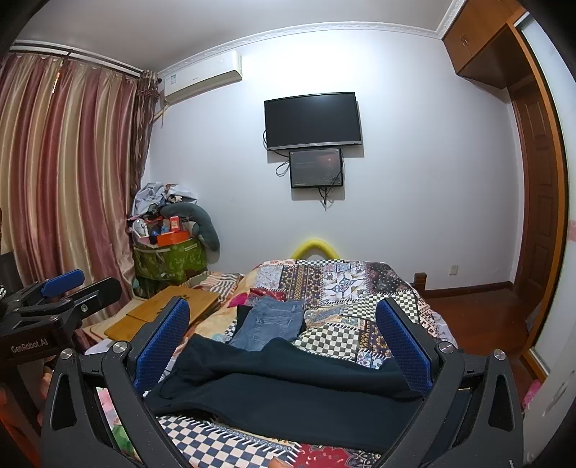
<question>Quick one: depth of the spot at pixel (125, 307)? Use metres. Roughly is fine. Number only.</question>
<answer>1.1</answer>
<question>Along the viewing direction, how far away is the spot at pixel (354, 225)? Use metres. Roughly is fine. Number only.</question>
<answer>1.7</answer>
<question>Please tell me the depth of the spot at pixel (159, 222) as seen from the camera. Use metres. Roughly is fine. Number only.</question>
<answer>1.8</answer>
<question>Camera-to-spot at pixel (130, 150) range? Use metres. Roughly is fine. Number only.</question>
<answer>1.7</answer>
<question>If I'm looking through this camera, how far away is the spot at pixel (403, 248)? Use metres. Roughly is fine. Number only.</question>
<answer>1.6</answer>
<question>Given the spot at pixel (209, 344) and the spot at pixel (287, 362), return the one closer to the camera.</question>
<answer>spot at pixel (287, 362)</answer>
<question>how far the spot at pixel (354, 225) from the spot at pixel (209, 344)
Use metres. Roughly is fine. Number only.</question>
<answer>1.4</answer>
